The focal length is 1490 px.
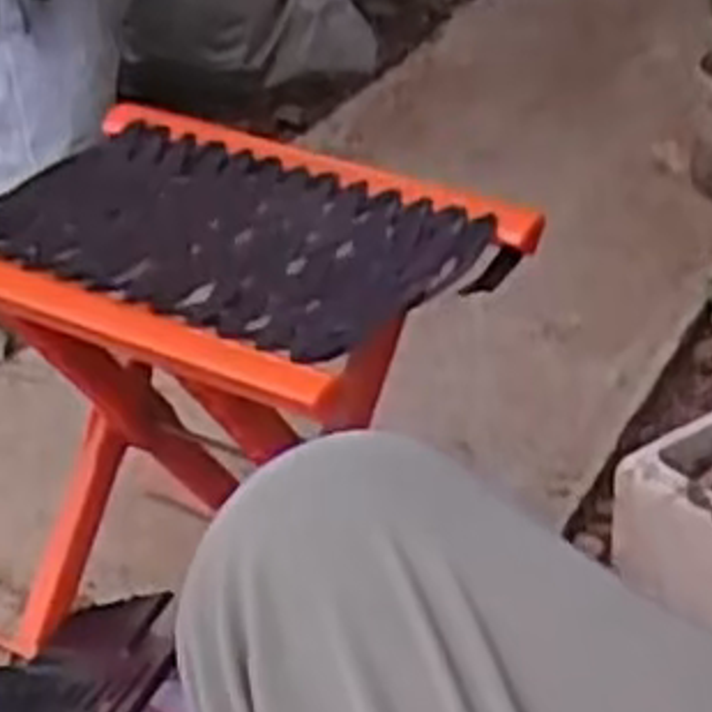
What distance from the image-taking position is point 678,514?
3.479ft

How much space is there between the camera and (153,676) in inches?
34.71

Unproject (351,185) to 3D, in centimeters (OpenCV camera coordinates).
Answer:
(-0.3, -11.0, 97.4)

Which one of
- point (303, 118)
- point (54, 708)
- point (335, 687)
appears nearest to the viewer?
point (335, 687)

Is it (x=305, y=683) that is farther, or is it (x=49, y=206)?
(x=49, y=206)

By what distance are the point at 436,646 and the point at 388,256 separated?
0.507 metres

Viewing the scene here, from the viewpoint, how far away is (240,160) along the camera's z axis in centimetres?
100.4

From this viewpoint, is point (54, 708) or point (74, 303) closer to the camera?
point (74, 303)

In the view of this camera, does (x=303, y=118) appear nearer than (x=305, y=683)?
No

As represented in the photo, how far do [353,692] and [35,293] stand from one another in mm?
486

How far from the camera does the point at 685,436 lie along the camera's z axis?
112.3cm

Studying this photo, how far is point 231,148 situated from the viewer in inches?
40.03

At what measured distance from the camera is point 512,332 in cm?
139.0

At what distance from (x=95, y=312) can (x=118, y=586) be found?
1.327 ft

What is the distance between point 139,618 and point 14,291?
27.2 centimetres

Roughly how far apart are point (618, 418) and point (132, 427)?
494mm

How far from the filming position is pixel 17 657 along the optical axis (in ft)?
3.354

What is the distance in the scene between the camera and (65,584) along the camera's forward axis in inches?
40.55

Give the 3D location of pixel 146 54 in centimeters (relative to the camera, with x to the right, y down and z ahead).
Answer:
(-27.3, -39.2, 197.7)

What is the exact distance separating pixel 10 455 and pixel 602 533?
51.4 cm

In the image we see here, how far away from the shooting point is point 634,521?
107.8 cm

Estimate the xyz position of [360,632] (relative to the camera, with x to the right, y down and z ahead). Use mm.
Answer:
(1, 76, 410)

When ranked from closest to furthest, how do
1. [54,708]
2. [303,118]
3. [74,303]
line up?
[74,303]
[54,708]
[303,118]
